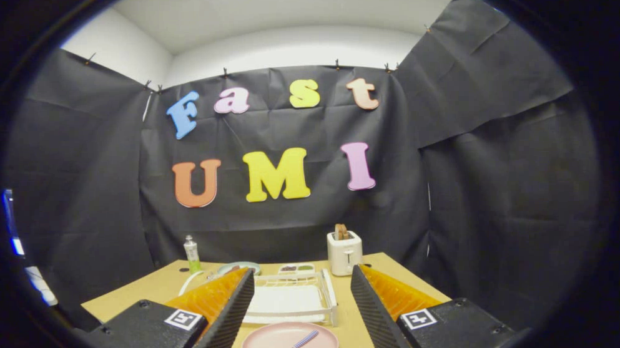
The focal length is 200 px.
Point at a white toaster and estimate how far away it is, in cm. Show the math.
Position in the image: (344, 252)
Endpoints: (327, 254), (362, 252)
Span in the image = √((362 − 327)² + (254 − 252)²) = 35 px
Physical span ≈ 13.5 cm
Depth = focal length × physical span ÷ span in the image = 200 × 13.5 ÷ 35 = 77.1 cm
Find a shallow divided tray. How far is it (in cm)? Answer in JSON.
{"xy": [297, 268], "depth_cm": 83.5}
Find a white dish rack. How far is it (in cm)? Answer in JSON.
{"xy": [293, 301], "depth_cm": 52.9}
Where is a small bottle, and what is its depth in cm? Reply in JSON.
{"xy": [191, 253], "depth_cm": 75.4}
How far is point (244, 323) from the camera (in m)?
0.391
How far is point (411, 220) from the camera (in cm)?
109.4
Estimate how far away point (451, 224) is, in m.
0.885
